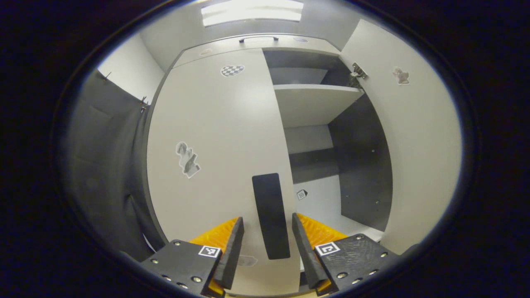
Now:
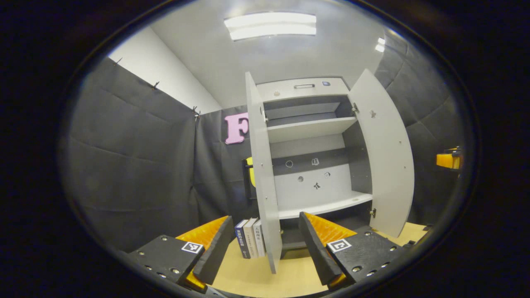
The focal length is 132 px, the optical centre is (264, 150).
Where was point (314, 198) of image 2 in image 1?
hidden
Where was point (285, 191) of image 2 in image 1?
hidden
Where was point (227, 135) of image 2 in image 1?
hidden
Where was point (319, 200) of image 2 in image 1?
hidden
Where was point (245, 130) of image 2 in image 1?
hidden
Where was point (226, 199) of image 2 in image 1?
hidden
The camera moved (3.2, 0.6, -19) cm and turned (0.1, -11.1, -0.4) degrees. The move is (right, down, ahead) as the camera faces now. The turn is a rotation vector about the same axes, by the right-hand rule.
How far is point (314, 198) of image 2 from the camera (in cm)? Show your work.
In image 1: hidden, so can't triangulate
Depth by eye ≈ 71.1 cm
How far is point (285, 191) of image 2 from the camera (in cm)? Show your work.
In image 1: hidden, so can't triangulate
Depth by eye ≈ 73.8 cm
